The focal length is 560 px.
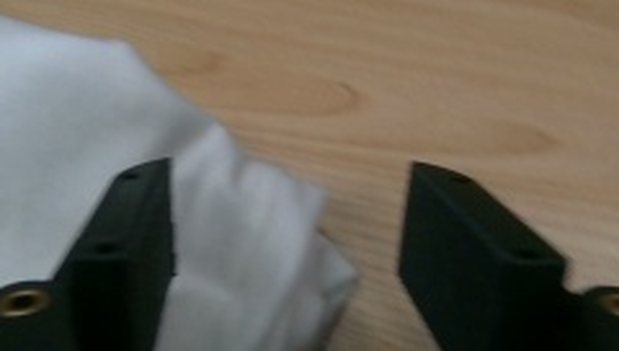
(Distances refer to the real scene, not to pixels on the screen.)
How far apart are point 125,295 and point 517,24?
153mm

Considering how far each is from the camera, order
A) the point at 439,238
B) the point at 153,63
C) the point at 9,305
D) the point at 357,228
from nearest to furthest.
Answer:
the point at 9,305
the point at 439,238
the point at 357,228
the point at 153,63

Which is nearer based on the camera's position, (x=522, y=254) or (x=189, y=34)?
(x=522, y=254)

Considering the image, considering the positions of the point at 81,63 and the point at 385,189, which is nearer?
the point at 81,63

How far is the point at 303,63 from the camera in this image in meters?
0.165

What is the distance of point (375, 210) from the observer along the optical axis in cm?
13.8

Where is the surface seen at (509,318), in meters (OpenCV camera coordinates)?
(0.025, 0.018, 0.074)

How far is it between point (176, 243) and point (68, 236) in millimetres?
29

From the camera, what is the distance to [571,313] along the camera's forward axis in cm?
7.3

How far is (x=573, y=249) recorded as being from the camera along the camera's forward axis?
135 millimetres

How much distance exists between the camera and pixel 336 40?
17.1 centimetres

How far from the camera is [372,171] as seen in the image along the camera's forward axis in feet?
0.475

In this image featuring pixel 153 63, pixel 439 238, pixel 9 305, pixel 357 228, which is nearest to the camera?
pixel 9 305

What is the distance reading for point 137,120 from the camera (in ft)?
0.362

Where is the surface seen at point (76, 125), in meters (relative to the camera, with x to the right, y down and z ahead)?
(-0.046, -0.010, 0.105)

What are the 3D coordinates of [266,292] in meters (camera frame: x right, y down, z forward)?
(-0.008, 0.022, 0.105)

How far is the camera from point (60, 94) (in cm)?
10.3

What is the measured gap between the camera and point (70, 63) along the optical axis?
0.341ft

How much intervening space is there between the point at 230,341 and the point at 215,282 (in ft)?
0.040

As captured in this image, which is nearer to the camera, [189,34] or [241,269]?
[241,269]

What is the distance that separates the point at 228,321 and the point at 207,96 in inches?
3.23

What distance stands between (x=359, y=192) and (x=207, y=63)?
2.40 inches

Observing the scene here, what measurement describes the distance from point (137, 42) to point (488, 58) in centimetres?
10.5
